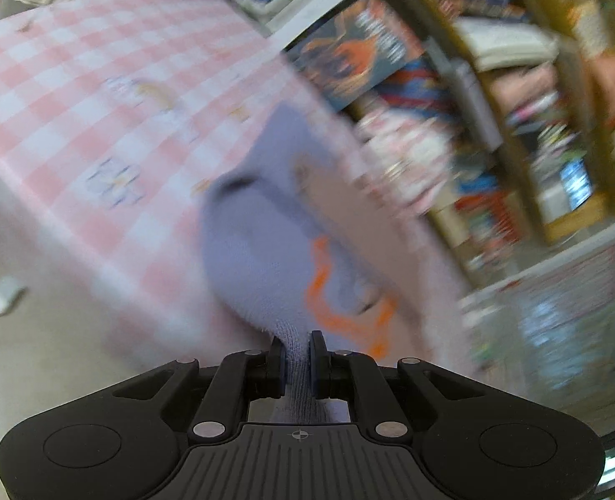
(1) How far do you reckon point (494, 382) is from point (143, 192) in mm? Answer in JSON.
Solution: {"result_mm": 796}
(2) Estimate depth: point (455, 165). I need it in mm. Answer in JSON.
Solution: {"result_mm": 734}
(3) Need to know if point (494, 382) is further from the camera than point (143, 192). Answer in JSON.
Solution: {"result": true}
